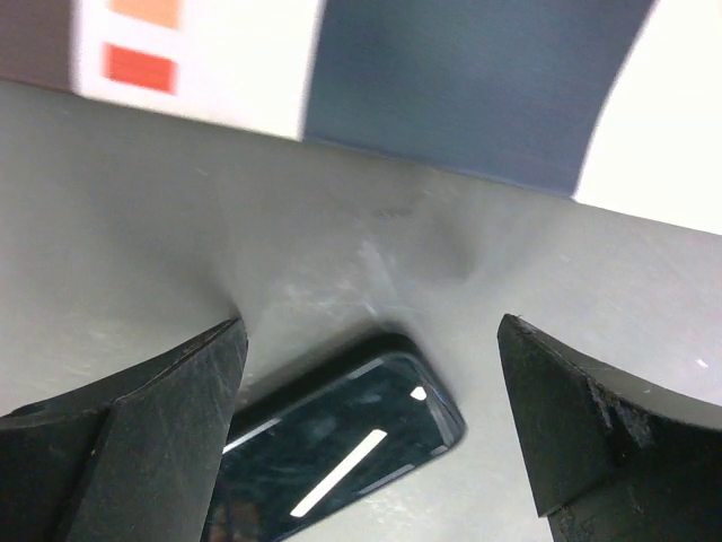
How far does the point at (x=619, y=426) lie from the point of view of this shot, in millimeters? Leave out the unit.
75
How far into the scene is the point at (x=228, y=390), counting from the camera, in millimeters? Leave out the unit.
133
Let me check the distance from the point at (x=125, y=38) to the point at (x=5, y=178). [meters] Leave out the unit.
0.049
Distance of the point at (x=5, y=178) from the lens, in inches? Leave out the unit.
4.3
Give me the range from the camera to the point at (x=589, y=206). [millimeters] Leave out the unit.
156
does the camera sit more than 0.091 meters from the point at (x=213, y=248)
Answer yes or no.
yes
